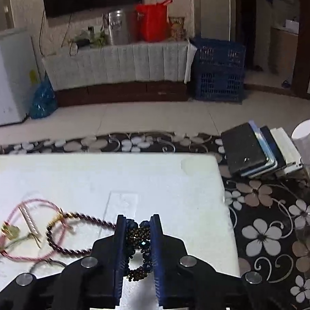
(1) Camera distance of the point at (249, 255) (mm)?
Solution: 244
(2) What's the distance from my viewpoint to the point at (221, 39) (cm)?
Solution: 166.9
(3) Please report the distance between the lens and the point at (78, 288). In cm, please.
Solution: 5.8
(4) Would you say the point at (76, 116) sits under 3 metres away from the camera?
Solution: Yes.
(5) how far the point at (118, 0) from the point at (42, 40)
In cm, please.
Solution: 84.1
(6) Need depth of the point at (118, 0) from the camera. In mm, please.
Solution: 1465
